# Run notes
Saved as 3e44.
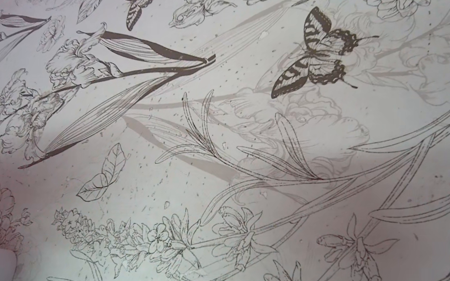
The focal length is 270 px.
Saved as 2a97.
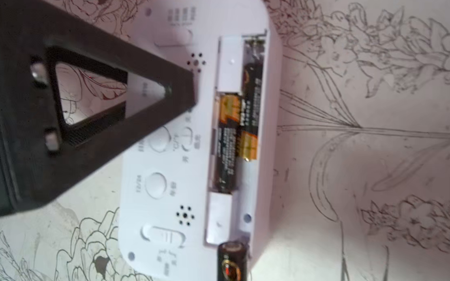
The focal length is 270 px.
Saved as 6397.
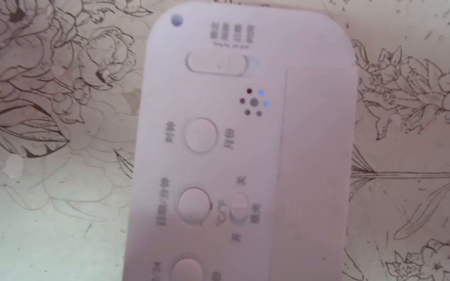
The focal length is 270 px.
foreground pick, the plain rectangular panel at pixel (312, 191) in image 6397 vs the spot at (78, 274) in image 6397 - the plain rectangular panel at pixel (312, 191) in image 6397
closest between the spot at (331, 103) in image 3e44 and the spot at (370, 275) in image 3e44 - the spot at (370, 275) in image 3e44
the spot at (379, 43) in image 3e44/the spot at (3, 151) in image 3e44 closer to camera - the spot at (379, 43) in image 3e44
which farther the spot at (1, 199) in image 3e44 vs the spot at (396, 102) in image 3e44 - the spot at (1, 199) in image 3e44
